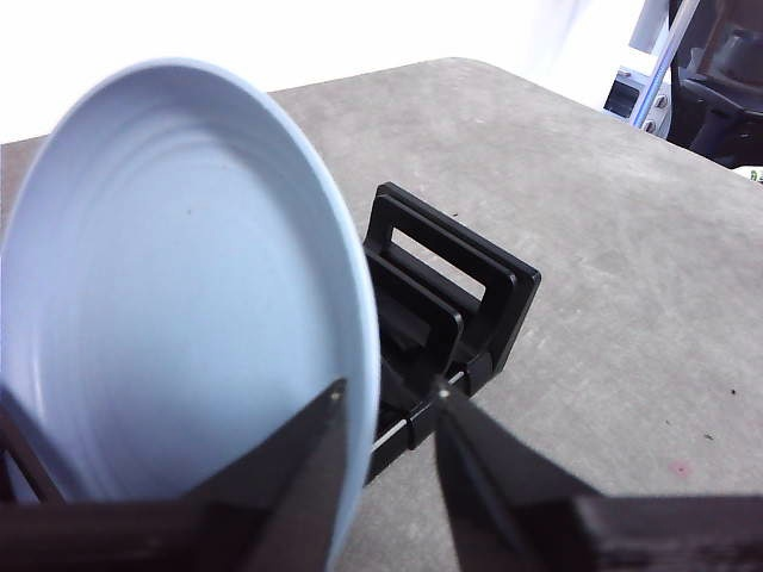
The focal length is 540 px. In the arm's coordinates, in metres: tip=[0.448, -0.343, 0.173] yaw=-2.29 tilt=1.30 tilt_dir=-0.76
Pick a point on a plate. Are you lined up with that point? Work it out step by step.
Plate: pixel (188, 294)
Where the gripper would land if it went straight down: (383, 428)
Gap right in the image: about -0.072 m
Gap up in the image: about 0.074 m
Image right, in the arm's axes = (cos(yaw), sin(yaw)) = (cos(-2.29), sin(-2.29)) = (-0.659, -0.752)
Image up, in the arm's axes = (-sin(yaw), cos(yaw)) = (0.752, -0.659)
Move = gap right * image right + gap up * image up = -0.072 * (-0.659, -0.752) + 0.074 * (0.752, -0.659) = (0.103, 0.005) m
New position = tip + move = (0.448, -0.343) + (0.103, 0.005) = (0.551, -0.338) m
Distance to move = sqrt(0.103^2 + 0.005^2) = 0.103 m
Lined up (within 0.02 m)? 0.103 >= 0.02, so no
